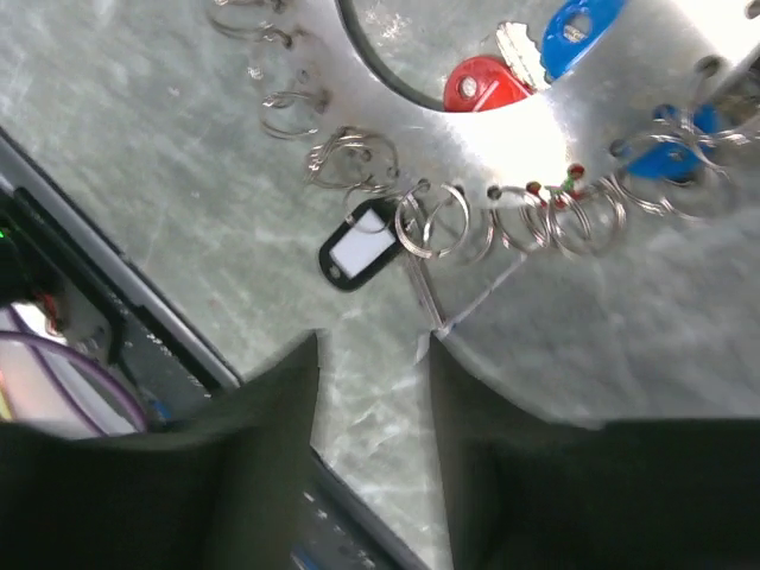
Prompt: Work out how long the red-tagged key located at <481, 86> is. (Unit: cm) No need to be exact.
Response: 2 centimeters.

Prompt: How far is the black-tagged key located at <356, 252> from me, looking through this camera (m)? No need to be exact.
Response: 0.18 meters.

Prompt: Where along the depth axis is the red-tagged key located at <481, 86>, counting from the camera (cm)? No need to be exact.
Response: 13 centimeters.

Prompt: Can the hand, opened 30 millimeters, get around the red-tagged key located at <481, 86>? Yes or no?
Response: Yes.

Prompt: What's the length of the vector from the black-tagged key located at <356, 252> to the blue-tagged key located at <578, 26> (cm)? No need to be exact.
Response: 10 centimeters.

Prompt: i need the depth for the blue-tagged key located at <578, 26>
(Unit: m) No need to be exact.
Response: 0.11 meters.

